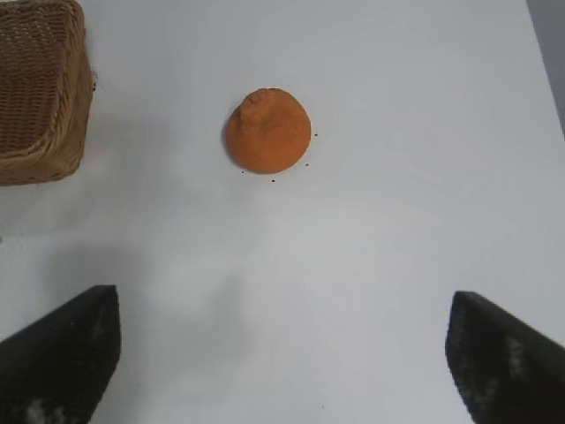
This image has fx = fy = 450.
Input: Work out how far the surface at column 343, row 32 is from the camera's viewpoint. Answer in centimeters. Leave out the unit.
Output: 45.9
Input: What's the distance to the surface at column 116, row 55 from the camera position (centimeters)? Leave out the unit.
Output: 47.8
Input: how far apart the surface at column 343, row 32 and the surface at column 374, row 396
Answer in centimeters. Leave out the unit.
Output: 33.9
Input: Compute the depth of the surface at column 374, row 396 in camera coordinates. Answer in centimeters. Leave out the unit.
Output: 36.0
Input: The surface at column 98, row 312 closer than 4 cm to the lens? Yes or no?
Output: no
Input: please estimate depth for the surface at column 414, row 109
Answer in centimeters. Leave out the unit.
Output: 42.7
Input: Between the surface at column 40, row 200 and the surface at column 169, row 84, how far is it (centimeters)? Leave out the unit.
Output: 16.7
